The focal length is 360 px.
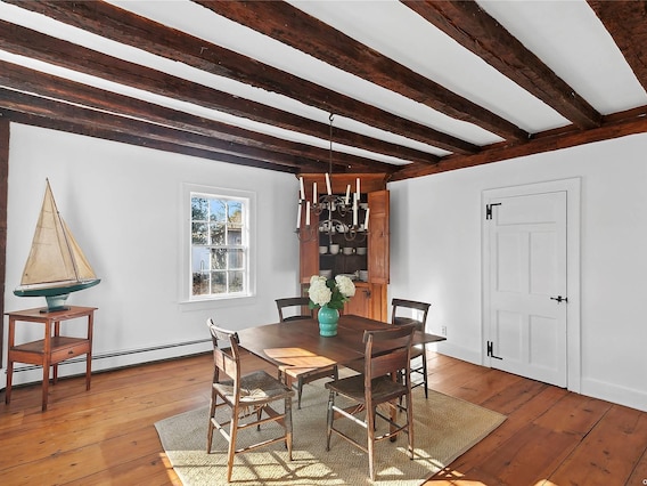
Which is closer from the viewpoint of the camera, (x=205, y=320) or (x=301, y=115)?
(x=301, y=115)

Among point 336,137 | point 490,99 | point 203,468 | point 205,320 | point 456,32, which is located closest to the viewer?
point 456,32

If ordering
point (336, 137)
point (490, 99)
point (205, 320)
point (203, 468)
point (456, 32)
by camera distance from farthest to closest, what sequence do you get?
1. point (205, 320)
2. point (336, 137)
3. point (490, 99)
4. point (203, 468)
5. point (456, 32)

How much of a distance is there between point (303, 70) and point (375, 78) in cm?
52

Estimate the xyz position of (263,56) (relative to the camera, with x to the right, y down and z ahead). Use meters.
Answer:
(-0.39, -1.20, 2.32)

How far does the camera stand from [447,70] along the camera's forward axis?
8.31 feet

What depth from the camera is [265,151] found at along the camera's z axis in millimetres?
4650

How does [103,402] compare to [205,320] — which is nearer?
[103,402]

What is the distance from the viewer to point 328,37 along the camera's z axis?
199 centimetres

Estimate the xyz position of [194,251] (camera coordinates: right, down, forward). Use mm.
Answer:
(-1665, 109, 4611)

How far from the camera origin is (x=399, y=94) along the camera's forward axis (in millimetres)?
2689

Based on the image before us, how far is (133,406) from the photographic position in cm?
315

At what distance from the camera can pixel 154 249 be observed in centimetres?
424

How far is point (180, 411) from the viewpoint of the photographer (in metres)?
3.08

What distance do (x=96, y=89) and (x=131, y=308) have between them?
236 cm

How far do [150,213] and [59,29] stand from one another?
2.40 m

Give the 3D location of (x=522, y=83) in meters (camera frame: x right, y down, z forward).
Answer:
(1.36, -1.09, 2.48)

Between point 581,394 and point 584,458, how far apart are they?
1306 millimetres

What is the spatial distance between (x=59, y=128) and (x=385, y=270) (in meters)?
4.11

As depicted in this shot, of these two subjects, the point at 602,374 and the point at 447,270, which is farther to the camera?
the point at 447,270

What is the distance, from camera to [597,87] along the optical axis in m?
2.84

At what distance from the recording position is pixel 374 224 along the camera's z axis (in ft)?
17.0

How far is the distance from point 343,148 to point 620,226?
2.94 metres
